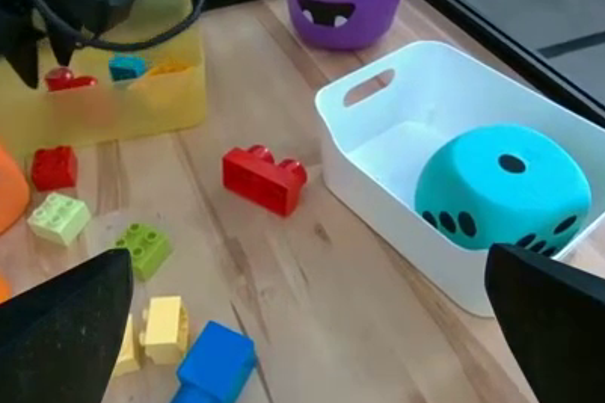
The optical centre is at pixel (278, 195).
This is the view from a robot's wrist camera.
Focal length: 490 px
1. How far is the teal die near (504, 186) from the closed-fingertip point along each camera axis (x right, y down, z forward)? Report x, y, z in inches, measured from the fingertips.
[5.0, -0.8, 7.2]
